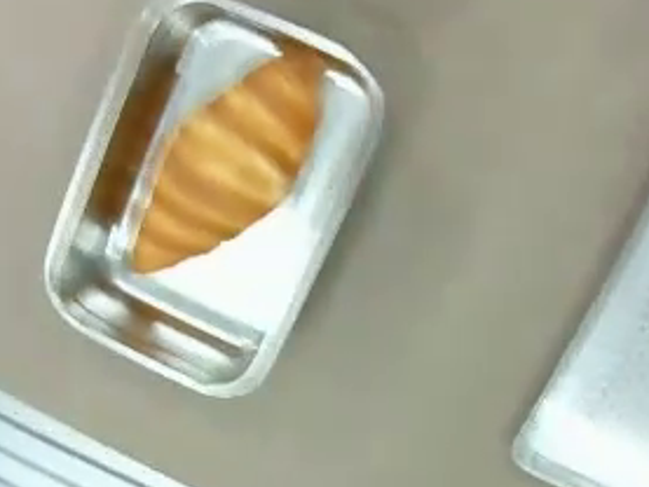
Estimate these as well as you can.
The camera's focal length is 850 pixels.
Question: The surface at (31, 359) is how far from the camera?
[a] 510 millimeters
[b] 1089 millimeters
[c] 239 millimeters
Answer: [a] 510 millimeters

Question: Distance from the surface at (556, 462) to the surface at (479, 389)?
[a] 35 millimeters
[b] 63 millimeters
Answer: [b] 63 millimeters

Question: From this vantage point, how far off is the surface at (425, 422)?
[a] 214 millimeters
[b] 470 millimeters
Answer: [b] 470 millimeters

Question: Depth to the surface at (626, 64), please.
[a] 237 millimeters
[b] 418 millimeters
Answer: [b] 418 millimeters

